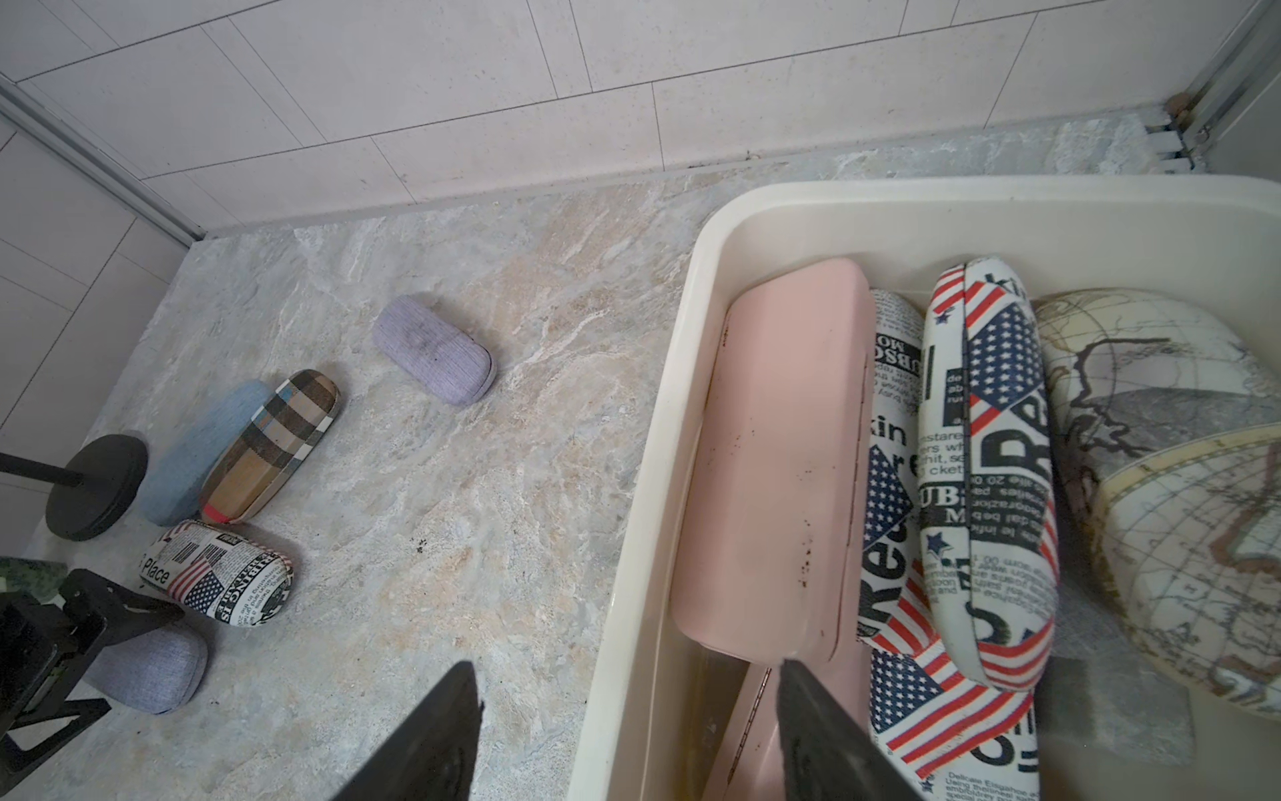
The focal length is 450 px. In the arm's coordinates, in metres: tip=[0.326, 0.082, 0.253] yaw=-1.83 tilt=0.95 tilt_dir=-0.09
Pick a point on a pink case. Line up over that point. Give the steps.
Pink case: at (775, 472)
Spot straight below the gripper: (707, 671)
Error right in the image ≈ 0.045 m
Error up in the image ≈ 0.068 m
Image right, in the arm's axes = (cos(yaw), sin(yaw)) = (cos(-1.83), sin(-1.83)) = (-0.256, -0.967)
Image up, in the arm's axes = (-sin(yaw), cos(yaw)) = (0.967, -0.256)
Move = error right × image right + error up × image up = 0.045 × (-0.256, -0.967) + 0.068 × (0.967, -0.256) = (0.054, -0.061) m
Goal = tip + move = (0.326, 0.082) + (0.054, -0.061) = (0.380, 0.021) m
Length of the move = √(0.054² + (-0.061)²) = 0.081 m
Lined up before the move (within 0.02 m)? 0.081 ≥ 0.02, so no
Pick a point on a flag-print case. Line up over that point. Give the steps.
Flag-print case: at (985, 472)
Spot straight below the gripper: (707, 671)
Error right in the image ≈ 0.112 m
Error up in the image ≈ 0.060 m
Image right, in the arm's axes = (cos(yaw), sin(yaw)) = (cos(-1.83), sin(-1.83)) = (-0.256, -0.967)
Image up, in the arm's axes = (-sin(yaw), cos(yaw)) = (0.967, -0.256)
Move = error right × image right + error up × image up = 0.112 × (-0.256, -0.967) + 0.060 × (0.967, -0.256) = (0.029, -0.124) m
Goal = tip + move = (0.326, 0.082) + (0.029, -0.124) = (0.355, -0.042) m
Length of the move = √(0.029² + (-0.124)²) = 0.127 m
Lined up before the move (within 0.02 m)? 0.127 ≥ 0.02, so no
